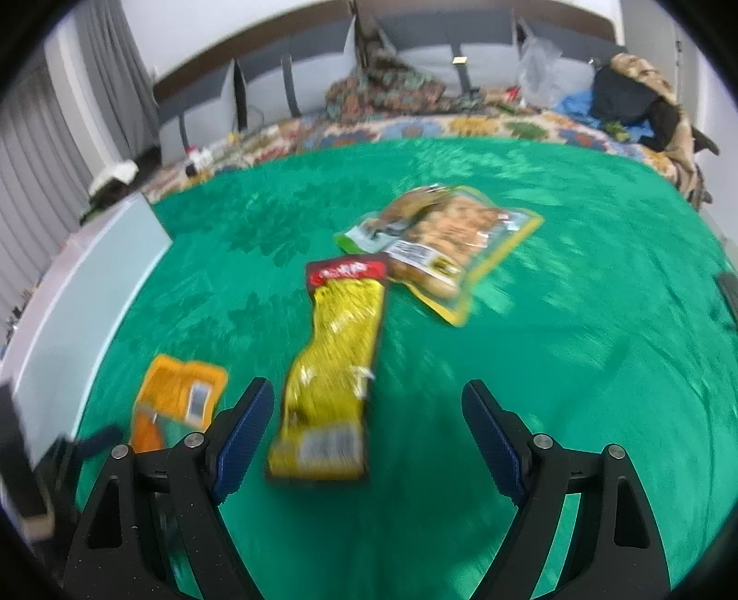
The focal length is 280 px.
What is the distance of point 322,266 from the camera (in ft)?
0.695

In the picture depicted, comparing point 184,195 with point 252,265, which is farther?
point 184,195

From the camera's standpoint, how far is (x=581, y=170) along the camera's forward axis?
0.279 meters

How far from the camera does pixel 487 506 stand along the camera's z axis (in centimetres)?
10.8

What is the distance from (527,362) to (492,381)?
27 mm

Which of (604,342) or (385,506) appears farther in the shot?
(604,342)

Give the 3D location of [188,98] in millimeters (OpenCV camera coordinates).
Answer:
(-900, -1061, 948)

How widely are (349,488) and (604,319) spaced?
0.203m

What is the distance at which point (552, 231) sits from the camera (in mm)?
216

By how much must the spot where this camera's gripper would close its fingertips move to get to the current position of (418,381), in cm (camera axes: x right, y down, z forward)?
(3.0, 0.8, 3.2)

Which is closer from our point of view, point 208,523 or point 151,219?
point 208,523

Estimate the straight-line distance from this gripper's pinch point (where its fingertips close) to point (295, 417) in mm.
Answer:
53

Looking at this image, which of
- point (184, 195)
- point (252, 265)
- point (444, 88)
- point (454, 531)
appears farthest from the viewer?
point (444, 88)

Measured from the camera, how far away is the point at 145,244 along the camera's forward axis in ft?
0.999

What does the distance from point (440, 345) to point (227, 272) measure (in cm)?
22.0

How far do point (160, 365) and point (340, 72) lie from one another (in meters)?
1.163

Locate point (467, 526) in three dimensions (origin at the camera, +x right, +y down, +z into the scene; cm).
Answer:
(5.1, 11.0, 10.4)

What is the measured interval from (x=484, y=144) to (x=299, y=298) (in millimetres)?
357

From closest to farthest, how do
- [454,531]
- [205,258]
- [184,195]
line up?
[454,531] → [205,258] → [184,195]

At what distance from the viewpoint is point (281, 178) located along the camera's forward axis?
39.0cm

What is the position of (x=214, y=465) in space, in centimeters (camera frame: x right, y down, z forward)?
(-4.1, 4.3, 6.0)

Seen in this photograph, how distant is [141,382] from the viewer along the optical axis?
0.661 feet

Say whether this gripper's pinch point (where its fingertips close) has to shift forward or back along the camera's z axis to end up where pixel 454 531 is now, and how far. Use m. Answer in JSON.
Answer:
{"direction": "back", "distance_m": 0.025}

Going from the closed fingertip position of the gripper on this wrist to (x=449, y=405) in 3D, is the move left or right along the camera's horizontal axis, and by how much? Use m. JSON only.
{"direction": "right", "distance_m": 0.047}

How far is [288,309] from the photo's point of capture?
218mm

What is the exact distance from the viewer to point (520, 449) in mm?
65

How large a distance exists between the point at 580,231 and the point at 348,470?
0.276 metres
